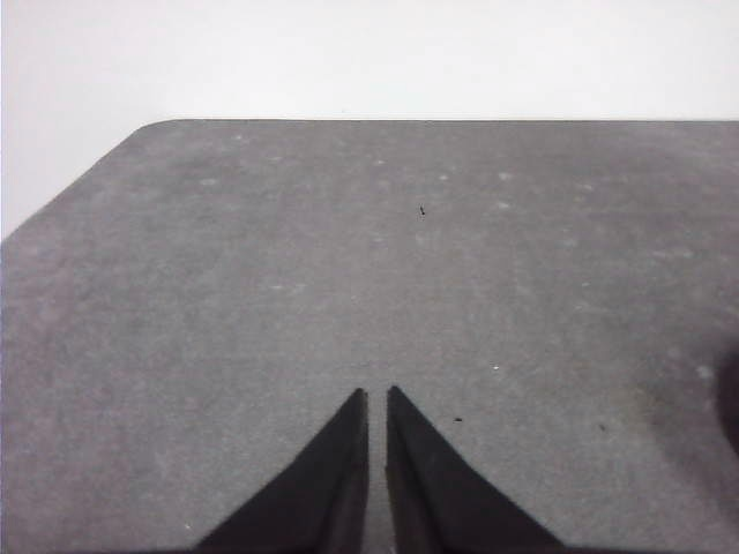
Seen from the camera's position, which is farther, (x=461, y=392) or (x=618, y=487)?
(x=461, y=392)

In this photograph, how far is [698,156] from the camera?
1.983 feet

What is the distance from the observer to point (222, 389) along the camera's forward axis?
29.1 cm

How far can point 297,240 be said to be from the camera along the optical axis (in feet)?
1.426

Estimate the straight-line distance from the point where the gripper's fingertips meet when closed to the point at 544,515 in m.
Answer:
0.147

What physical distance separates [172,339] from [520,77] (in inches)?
22.35

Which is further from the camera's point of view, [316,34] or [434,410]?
[316,34]

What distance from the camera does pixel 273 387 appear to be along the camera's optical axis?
293mm

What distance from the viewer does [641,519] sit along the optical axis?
8.96 inches

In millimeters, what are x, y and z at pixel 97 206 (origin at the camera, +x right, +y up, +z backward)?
(-260, 67, -489)

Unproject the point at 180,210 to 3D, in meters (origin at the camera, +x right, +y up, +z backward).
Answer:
(-0.180, 0.061, -0.480)

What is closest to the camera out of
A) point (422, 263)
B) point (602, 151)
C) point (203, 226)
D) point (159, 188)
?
point (422, 263)

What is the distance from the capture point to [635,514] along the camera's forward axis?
0.753ft

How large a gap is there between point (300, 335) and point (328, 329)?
0.018 m

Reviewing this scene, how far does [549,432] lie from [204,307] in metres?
0.229

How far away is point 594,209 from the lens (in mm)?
488

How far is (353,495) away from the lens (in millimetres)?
95

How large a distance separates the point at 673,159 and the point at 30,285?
63.9 cm

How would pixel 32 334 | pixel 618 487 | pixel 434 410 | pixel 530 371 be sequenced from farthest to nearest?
pixel 32 334 > pixel 530 371 > pixel 434 410 > pixel 618 487

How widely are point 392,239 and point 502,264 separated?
94 millimetres

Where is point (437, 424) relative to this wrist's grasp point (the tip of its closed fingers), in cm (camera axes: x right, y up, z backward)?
(2.9, -4.6, -14.8)

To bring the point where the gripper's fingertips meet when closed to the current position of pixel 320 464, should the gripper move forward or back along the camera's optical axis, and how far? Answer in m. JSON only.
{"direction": "back", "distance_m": 0.036}

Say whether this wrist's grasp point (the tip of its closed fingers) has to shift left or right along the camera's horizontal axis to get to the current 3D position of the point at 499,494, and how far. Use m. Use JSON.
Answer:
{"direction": "right", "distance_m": 0.017}

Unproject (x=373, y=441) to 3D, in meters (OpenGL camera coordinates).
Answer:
(-0.002, -0.082, -0.261)

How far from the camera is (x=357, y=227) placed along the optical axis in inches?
17.95

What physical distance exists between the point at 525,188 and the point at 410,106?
25.1cm
